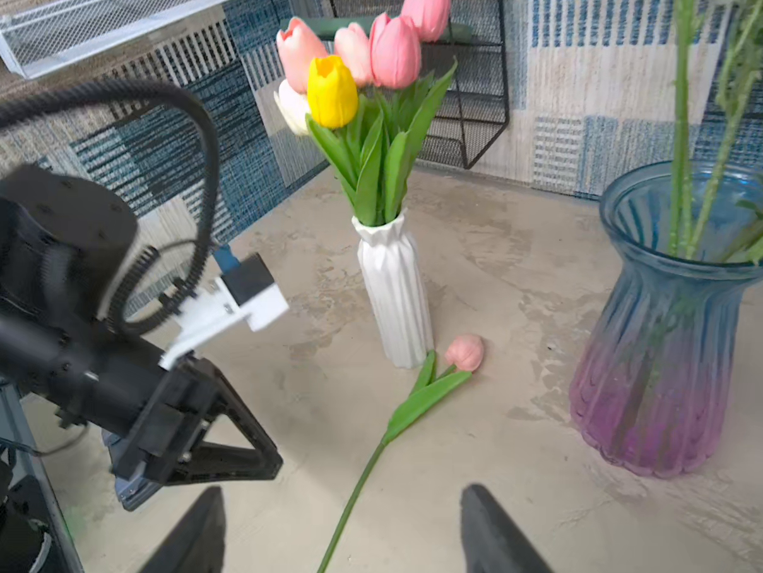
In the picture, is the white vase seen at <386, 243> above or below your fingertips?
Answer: Above.
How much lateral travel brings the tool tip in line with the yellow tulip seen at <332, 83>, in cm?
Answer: Left by 1.0 cm.
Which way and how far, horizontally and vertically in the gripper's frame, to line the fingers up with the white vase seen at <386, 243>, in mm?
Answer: Right by 36 mm; down by 66 mm.
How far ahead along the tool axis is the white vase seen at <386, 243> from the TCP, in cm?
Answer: 30.4 cm.
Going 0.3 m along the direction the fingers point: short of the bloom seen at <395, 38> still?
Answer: No.
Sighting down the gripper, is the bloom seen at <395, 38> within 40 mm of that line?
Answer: No.
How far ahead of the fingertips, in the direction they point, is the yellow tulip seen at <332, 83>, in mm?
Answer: 236 mm.
